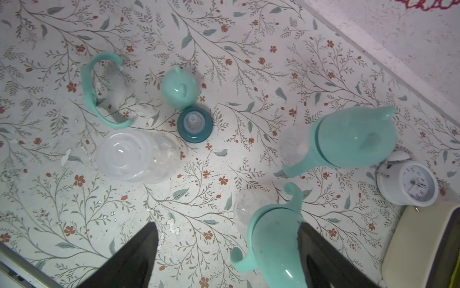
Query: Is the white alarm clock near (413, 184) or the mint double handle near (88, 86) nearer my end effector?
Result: the mint double handle
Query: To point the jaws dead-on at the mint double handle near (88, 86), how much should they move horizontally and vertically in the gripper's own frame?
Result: 221 mm left, 47 mm up
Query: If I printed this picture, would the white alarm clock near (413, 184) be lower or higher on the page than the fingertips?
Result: higher
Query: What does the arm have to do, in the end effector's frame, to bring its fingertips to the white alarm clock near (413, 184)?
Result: 370 mm right, 128 mm down, 193 mm forward
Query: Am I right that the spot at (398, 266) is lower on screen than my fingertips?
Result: yes
